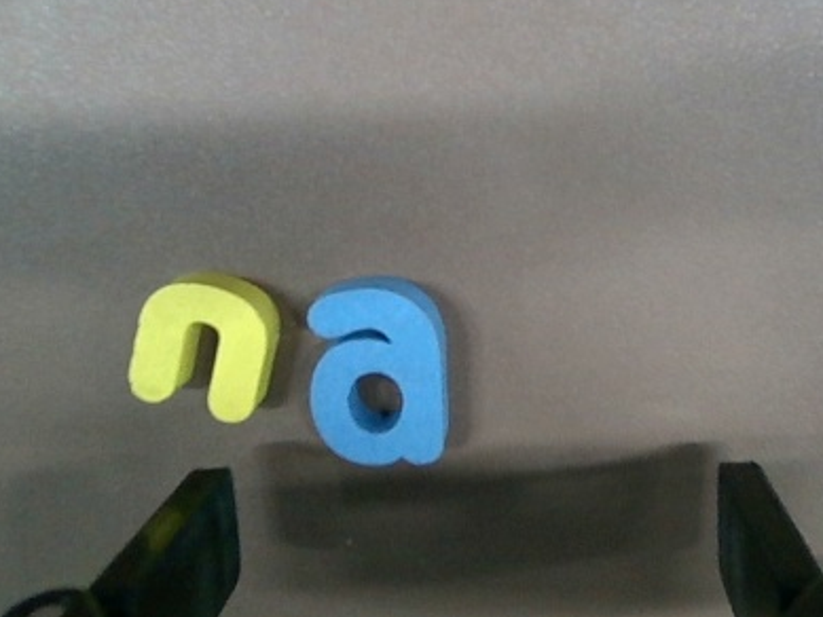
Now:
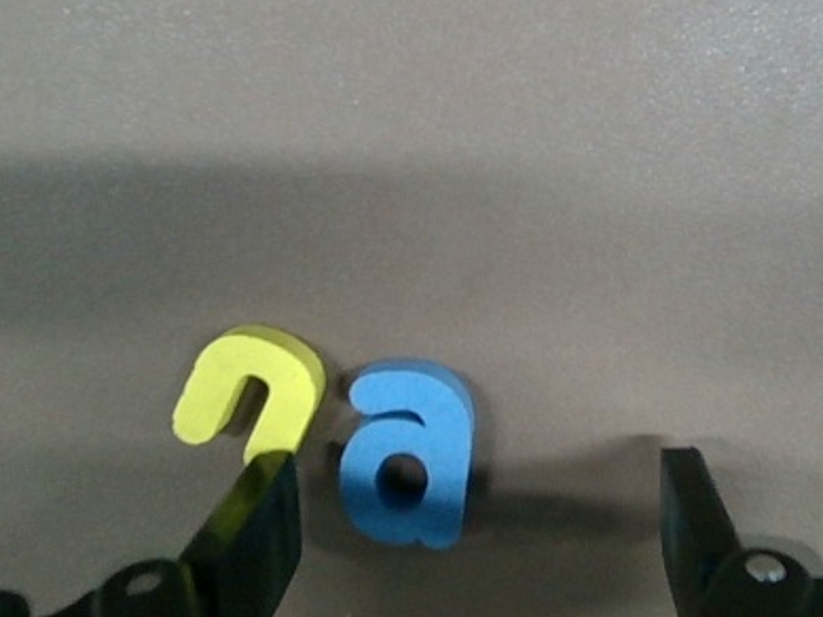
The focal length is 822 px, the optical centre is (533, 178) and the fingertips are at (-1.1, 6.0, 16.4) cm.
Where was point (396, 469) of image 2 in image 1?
[369, 390]
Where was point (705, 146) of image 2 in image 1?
[650, 9]
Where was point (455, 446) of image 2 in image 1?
[425, 359]
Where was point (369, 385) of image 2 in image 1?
[326, 309]
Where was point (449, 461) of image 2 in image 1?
[421, 375]
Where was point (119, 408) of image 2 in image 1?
[82, 367]
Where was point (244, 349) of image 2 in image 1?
[185, 298]
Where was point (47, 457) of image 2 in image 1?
[20, 424]
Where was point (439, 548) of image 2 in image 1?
[424, 463]
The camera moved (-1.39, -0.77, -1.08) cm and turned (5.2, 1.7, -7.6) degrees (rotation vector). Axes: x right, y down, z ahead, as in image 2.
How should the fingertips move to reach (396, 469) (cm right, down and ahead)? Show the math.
Match in image 1: (369, 390)
Lens distortion: small
With the camera's turn undone = (369, 390) rotated by (-5.2, -1.7, 7.6) degrees = (306, 447)
Parallax in x = 306 - 396 = -90 px
Pixels from centre = 306 - 533 = -227 px
Depth = (focal length * move right - pixels from centre * move ahead) / parallax = (822 * (-1.39) - (-227) * (-1.08)) / (-90) = (-1142.58 - 245.16) / (-90) = -1387.74 / (-90) = 15.4 cm
Right of the camera = (x - centre x) * depth / focal length = (396 - 533) * 15.4 / 822 = -2.6 cm
Down from the camera = (y - centre y) * depth / focal length = (469 - 178) * 15.4 / 822 = 5.5 cm
From the fingertips = (right, down, depth) - fingertips = (-2.6, 5.5, 15.4) - (-1.1, 6.0, 16.4) = (-1.5, -0.5, -1.0) cm
If I closed now, would that point be between the fingertips? yes
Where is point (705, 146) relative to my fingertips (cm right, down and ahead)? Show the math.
Match in image 1: (650, 9)
Lens distortion: small
With the camera's turn undone = (650, 9) rotated by (-5.2, -1.7, 7.6) degrees = (640, 101)
Parallax in x = 640 - 705 = -65 px
Pixels from centre = 640 - 533 = 107 px
Depth = (focal length * move right - pixels from centre * move ahead) / parallax = (822 * (-1.39) - 107 * (-1.08)) / (-65) = (-1142.58 - (-115.56)) / (-65) = -1027.02 / (-65) = 15.8 cm
Right of the camera = (x - centre x) * depth / focal length = (705 - 533) * 15.8 / 822 = 3.3 cm
Down from the camera = (y - centre y) * depth / focal length = (146 - 178) * 15.8 / 822 = -0.6 cm
From the fingertips = (right, down, depth) - fingertips = (3.3, -0.6, 15.8) - (-1.1, 6.0, 16.4) = (4.4, -6.6, -0.6) cm
If I closed now, would that point be between the fingertips? no
